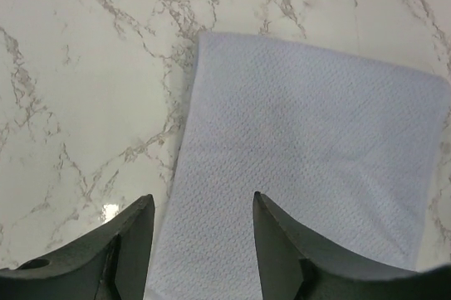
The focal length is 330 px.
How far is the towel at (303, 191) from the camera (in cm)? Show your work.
Physical size ≈ 24.3 cm
Edge pixels: (177, 165), (423, 217)
Size in the image = √((423 - 177)² + (217 - 165)²) = 251 px
Distance = focal length × physical size / size in the image = 330 × 24.3 / 251 = 31.9 cm
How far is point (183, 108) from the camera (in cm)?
30.3
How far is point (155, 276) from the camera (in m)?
0.283
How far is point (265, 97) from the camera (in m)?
0.310
